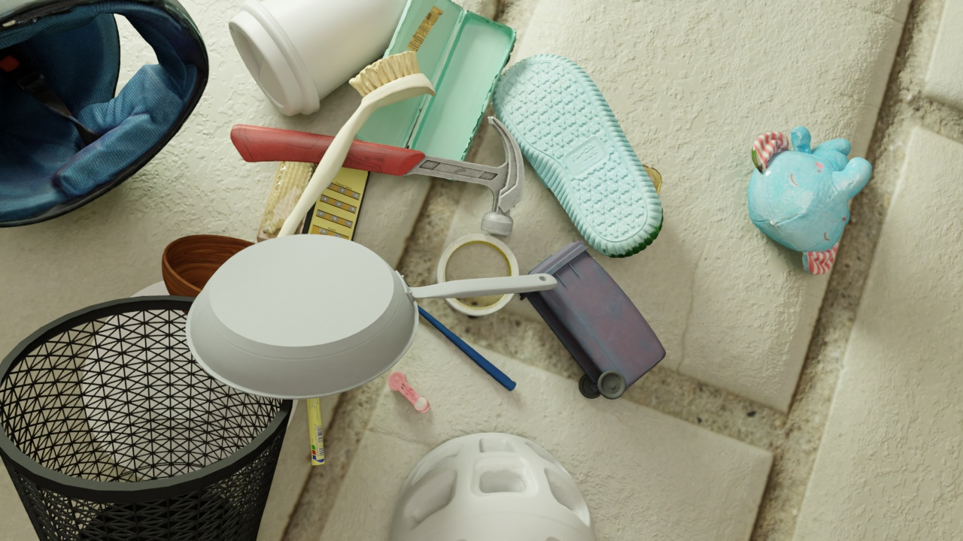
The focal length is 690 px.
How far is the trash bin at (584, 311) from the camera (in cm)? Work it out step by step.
Edges: (547, 257), (632, 384)
Actual size across the view ≈ 16.9 cm
Size in pixels = √((632 − 547)² + (384 − 257)²) = 153 px
Depth = focal length × actual size / size in pixels = 690 × 16.9 / 153 = 76.2 cm
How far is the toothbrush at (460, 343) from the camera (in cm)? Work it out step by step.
Edges: (417, 307), (514, 389)
Actual size across the view ≈ 14.3 cm
Size in pixels = √((514 − 417)² + (389 − 307)²) = 127 px
Depth = focal length × actual size / size in pixels = 690 × 14.3 / 127 = 77.7 cm
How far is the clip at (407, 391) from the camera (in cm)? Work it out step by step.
Edges: (390, 373), (425, 412)
Actual size across the view ≈ 5.8 cm
Size in pixels = √((425 − 390)² + (412 − 373)²) = 52 px
Depth = focal length × actual size / size in pixels = 690 × 5.8 / 52 = 77.0 cm
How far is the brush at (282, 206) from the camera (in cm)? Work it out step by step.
Edges: (297, 162), (272, 237)
Actual size across the view ≈ 8.9 cm
Size in pixels = √((297 − 272)² + (237 − 162)²) = 79 px
Depth = focal length × actual size / size in pixels = 690 × 8.9 / 79 = 77.7 cm
